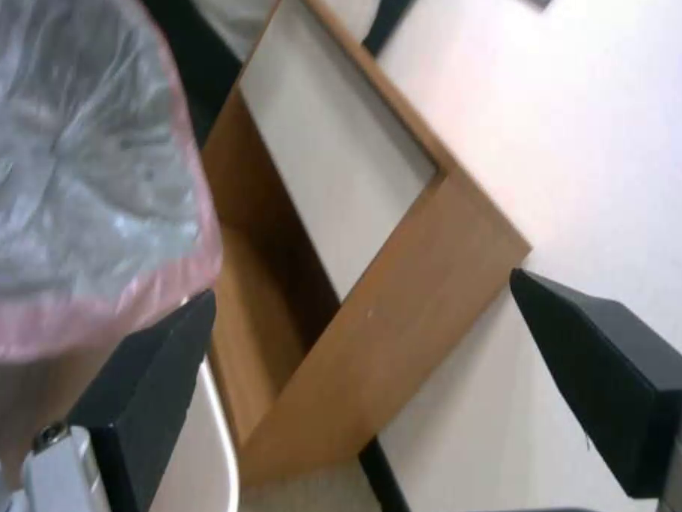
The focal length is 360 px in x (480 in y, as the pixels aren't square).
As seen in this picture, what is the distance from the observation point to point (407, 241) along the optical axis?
0.384 m

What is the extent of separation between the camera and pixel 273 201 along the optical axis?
78.8 centimetres

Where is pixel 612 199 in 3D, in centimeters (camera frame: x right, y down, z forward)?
(40.0, -6.2, 53.6)

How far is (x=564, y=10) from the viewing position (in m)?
0.612

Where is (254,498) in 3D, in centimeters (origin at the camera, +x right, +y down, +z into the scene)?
(-12.9, 27.1, 54.0)

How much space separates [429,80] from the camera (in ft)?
2.488

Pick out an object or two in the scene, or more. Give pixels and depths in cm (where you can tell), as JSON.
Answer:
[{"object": "table", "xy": [396, 303], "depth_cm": 45.0}, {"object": "bag", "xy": [74, 178]}]

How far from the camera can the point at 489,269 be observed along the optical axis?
540 millimetres

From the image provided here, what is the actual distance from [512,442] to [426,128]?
42.8 centimetres

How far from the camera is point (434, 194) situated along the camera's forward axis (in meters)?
0.359

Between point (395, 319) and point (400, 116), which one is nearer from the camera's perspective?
point (400, 116)

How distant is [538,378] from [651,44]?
0.403 m

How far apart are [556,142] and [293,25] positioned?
44.2cm

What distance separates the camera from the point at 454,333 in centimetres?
61.3

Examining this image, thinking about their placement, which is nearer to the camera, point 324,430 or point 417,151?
point 417,151

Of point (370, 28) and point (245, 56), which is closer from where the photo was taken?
point (245, 56)

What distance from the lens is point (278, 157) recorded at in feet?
1.690

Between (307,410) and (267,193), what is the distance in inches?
15.17
